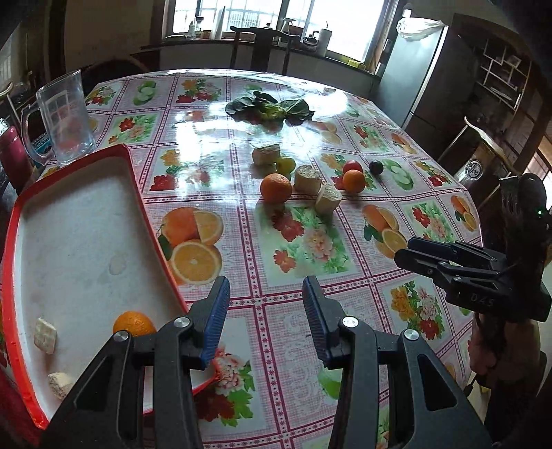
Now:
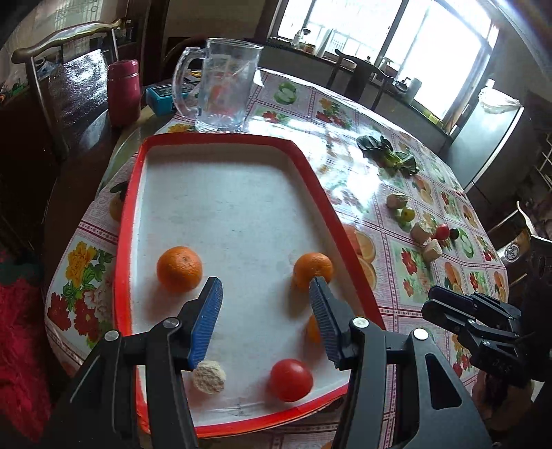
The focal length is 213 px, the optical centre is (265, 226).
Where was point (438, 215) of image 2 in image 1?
[350, 153]
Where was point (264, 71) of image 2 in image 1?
[125, 80]
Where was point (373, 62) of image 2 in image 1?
[274, 27]
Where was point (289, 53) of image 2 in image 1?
[186, 46]
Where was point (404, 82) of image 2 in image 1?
[312, 36]
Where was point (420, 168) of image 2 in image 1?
[316, 108]
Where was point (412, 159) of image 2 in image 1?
[303, 102]
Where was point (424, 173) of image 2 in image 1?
[326, 113]
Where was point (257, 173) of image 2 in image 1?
[95, 190]
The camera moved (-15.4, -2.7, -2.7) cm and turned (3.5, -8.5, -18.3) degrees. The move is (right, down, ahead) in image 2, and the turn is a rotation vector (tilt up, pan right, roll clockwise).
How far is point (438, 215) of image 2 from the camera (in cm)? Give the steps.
In image 1: (350, 153)
Lens distortion: too large to triangulate
Estimated depth ≈ 37.2 cm
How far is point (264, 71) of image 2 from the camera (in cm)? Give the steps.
In image 1: (125, 80)
Lens distortion: too large to triangulate
Estimated depth ≈ 42.0 cm
